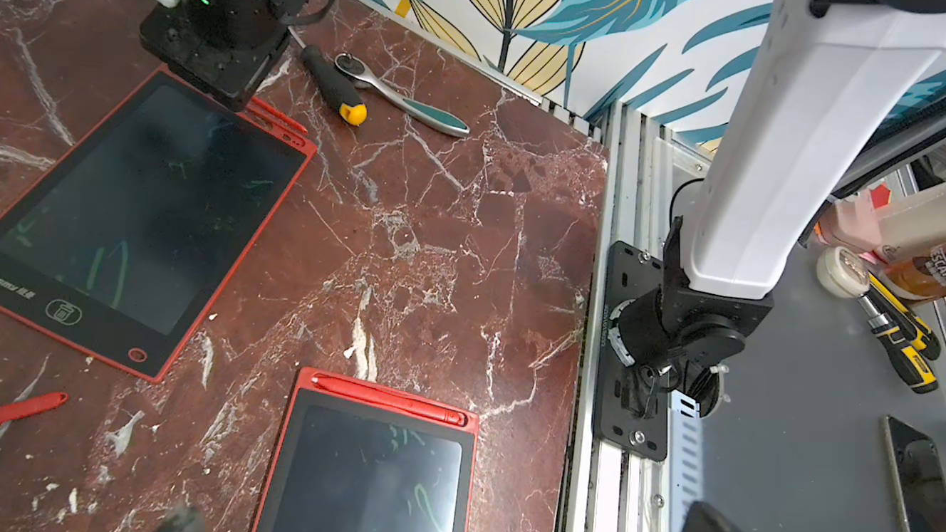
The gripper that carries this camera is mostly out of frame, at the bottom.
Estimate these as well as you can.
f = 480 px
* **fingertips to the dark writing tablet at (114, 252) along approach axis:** 238 mm
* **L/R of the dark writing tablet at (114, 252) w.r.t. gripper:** Left
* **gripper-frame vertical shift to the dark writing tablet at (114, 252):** Down 64 mm
